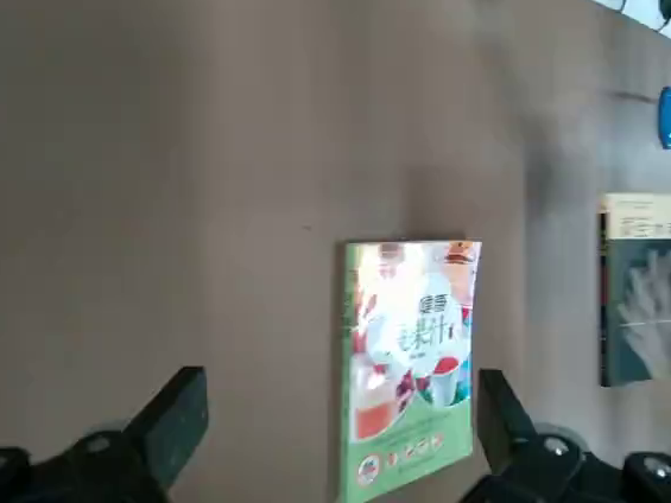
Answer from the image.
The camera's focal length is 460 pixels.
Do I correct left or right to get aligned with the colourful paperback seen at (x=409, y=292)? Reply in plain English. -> Looks like right.
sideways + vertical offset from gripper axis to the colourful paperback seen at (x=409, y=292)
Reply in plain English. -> Move 4.1 cm to the right and 5.2 cm down.
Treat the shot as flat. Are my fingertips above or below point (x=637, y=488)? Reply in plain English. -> In the shot, the fingertips are above point (x=637, y=488).
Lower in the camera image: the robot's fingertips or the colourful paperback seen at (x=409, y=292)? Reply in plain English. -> The robot's fingertips are lower in the camera image.
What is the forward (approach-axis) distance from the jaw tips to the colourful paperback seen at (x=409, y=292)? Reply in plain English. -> That'd be 29.1 cm.
